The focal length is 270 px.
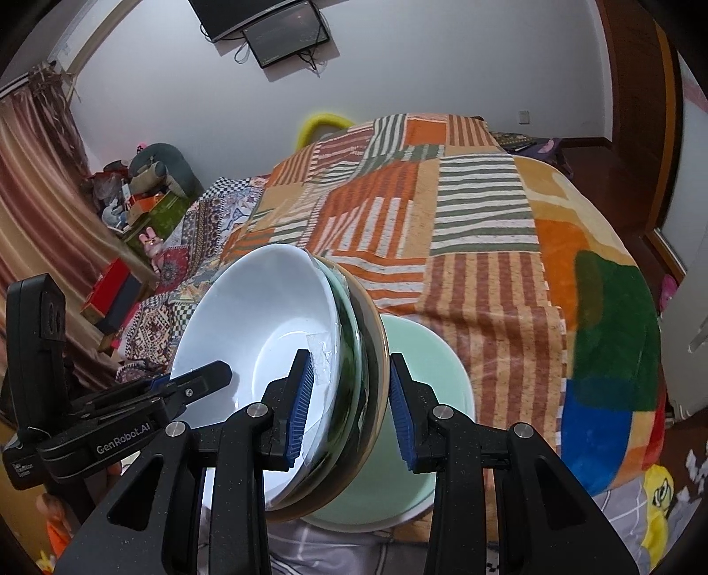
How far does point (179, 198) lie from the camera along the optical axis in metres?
1.45

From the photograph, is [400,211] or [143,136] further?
[143,136]

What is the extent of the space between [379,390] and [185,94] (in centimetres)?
188.6

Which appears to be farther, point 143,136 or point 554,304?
point 143,136

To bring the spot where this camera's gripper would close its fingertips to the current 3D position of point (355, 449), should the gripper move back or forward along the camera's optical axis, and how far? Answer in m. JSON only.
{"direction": "back", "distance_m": 0.038}

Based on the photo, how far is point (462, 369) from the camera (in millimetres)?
191

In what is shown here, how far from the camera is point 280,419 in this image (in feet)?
0.25

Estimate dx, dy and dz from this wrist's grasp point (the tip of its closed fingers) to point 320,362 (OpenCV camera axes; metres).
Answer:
(-0.015, 0.000, 0.015)

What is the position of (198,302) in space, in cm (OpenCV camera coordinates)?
(-41.7, 2.3, 69.4)

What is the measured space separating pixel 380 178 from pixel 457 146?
0.906ft

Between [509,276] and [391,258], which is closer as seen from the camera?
[509,276]

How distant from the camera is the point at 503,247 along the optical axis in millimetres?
256

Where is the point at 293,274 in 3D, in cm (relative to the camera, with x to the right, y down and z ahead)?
(-2.9, -1.1, 14.9)

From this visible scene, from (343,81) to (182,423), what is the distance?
1.63m

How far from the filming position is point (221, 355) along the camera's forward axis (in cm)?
17.4

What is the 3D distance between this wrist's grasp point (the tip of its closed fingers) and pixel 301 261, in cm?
5.8

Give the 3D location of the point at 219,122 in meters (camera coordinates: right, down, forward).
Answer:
(-0.773, -1.046, 1.295)

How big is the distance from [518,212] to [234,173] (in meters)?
1.75

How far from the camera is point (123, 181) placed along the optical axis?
1292mm

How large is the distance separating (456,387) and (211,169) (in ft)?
6.22

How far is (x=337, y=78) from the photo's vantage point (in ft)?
3.77

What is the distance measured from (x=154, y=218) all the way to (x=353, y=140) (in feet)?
4.14

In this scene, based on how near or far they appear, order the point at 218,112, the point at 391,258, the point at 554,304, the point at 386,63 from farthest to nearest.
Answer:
the point at 218,112
the point at 386,63
the point at 391,258
the point at 554,304

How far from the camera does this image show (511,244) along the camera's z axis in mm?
254

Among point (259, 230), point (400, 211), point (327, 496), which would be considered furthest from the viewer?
point (259, 230)

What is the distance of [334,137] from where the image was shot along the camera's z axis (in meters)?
0.77

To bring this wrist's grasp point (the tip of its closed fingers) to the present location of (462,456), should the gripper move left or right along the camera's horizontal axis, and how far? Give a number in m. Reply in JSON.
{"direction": "right", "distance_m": 0.029}
